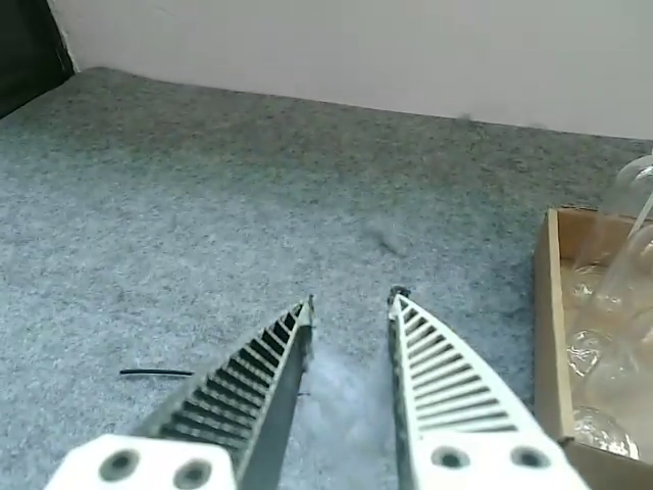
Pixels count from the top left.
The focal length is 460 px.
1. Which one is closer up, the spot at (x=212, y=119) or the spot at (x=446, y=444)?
the spot at (x=446, y=444)
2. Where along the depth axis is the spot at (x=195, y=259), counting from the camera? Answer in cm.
32 cm
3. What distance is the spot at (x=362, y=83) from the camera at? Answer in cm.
45 cm
